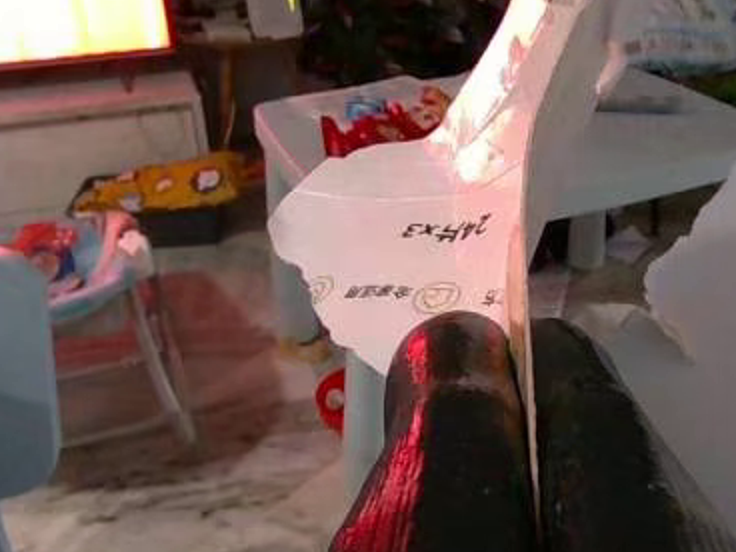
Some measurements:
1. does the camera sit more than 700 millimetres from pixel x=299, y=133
yes
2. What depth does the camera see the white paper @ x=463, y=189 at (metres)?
Roughly 0.146 metres.
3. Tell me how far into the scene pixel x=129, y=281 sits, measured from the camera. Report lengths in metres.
Pixel x=129, y=281 sits about 1.221 metres away.
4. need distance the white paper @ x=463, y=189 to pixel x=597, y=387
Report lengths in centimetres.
Just about 7.5 centimetres.
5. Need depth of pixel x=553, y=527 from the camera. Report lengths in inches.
It's 2.5 inches away.
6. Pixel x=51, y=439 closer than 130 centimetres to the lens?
yes
